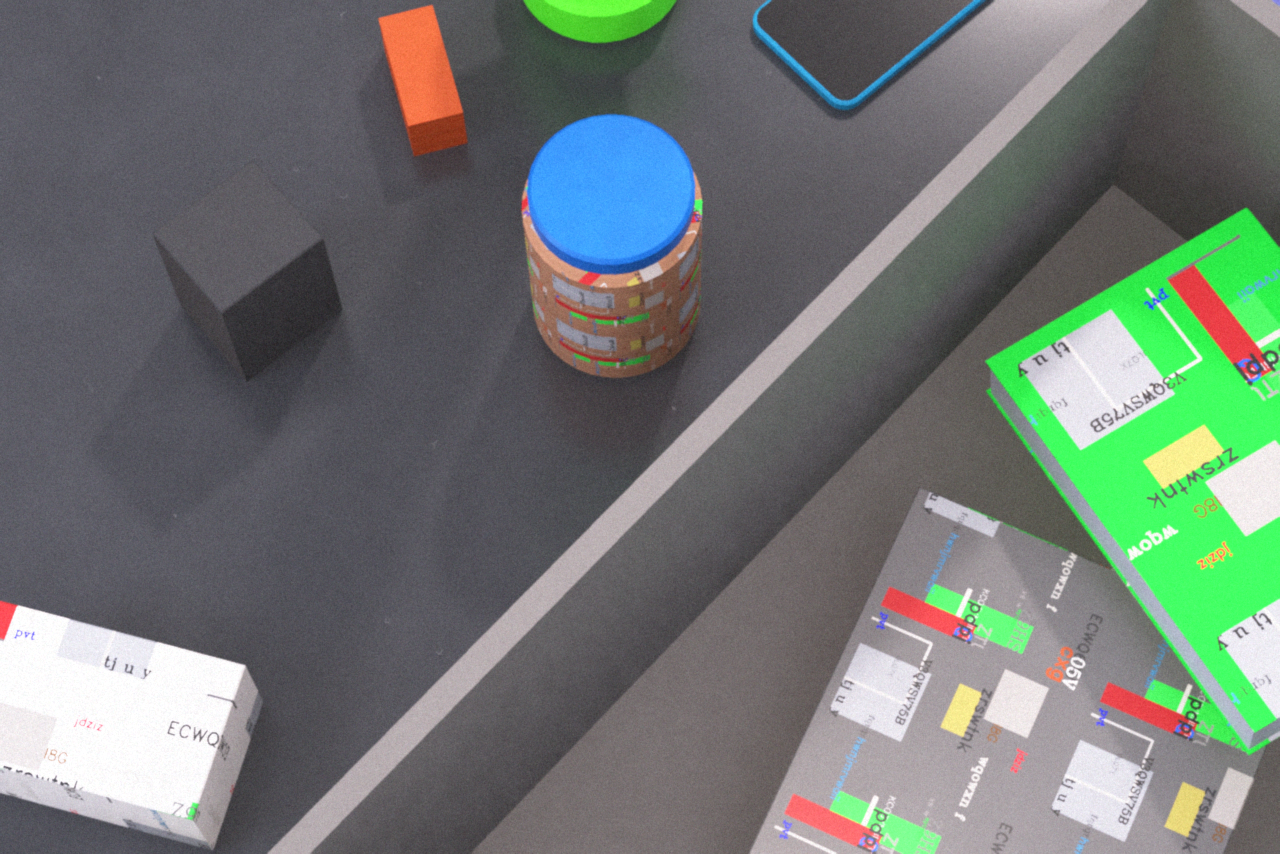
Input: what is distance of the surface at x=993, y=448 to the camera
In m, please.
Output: 1.40 m
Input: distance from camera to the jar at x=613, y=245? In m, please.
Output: 1.30 m
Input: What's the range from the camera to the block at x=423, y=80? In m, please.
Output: 1.45 m
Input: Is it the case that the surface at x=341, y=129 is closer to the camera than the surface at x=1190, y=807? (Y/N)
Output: N
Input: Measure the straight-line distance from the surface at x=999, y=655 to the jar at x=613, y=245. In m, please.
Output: 0.27 m
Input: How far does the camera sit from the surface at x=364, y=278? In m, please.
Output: 1.45 m
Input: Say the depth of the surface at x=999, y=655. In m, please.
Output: 1.31 m
